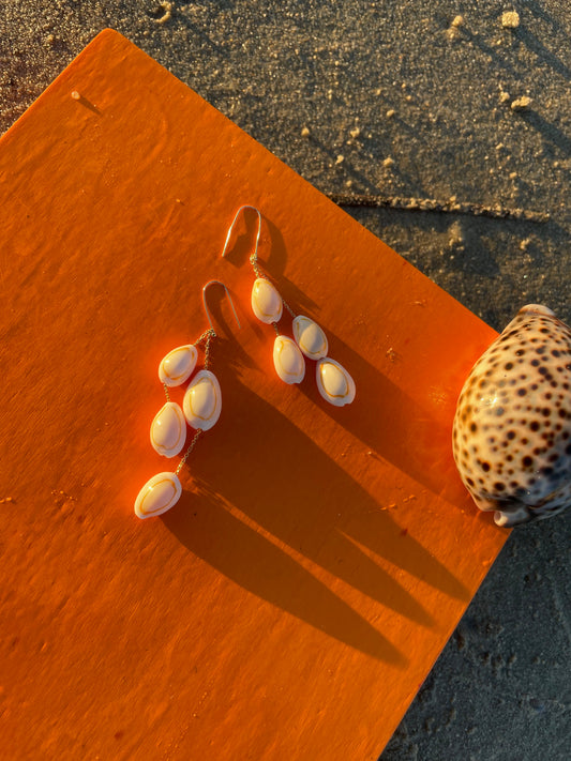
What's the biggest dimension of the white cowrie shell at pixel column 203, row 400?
Around 0.7 inches
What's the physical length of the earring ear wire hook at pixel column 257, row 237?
Around 0.9 inches
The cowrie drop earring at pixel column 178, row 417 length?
Around 2.8 inches
